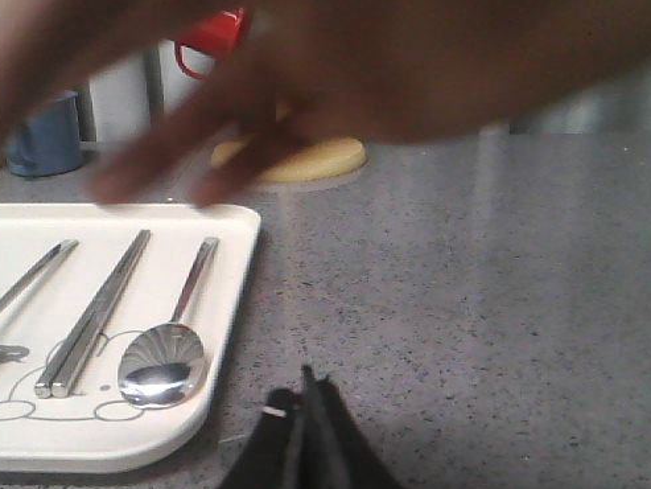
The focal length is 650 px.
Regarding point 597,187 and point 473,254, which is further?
point 597,187

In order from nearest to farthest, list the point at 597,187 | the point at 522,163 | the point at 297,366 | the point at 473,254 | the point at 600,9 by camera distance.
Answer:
the point at 600,9 < the point at 297,366 < the point at 473,254 < the point at 597,187 < the point at 522,163

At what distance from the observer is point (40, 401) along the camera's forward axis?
27.2cm

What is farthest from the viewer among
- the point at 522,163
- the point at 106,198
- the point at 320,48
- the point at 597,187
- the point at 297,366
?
the point at 522,163

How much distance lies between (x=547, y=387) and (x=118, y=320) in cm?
21.0

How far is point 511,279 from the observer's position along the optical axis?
380 mm

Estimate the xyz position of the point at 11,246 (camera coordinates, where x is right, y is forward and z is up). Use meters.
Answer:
(-0.209, 0.426, -0.001)

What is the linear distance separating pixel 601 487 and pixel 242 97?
17.8 cm

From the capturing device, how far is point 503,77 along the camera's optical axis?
0.124 meters

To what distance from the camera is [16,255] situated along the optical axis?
0.412 metres

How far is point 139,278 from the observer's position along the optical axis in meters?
0.381

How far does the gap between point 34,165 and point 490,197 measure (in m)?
0.394

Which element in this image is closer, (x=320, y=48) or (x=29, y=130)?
(x=320, y=48)

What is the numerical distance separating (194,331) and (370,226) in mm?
196

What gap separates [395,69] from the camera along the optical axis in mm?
129

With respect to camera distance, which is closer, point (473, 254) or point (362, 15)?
point (362, 15)

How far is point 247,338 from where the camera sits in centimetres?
32.0

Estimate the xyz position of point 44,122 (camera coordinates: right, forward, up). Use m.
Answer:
(-0.247, 0.564, 0.107)

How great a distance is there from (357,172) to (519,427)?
359 millimetres

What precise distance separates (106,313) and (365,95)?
0.246 metres

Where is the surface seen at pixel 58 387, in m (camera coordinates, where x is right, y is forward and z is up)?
(-0.116, 0.277, -0.062)

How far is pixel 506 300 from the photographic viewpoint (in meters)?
0.356

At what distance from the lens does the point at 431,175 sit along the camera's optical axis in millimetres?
576
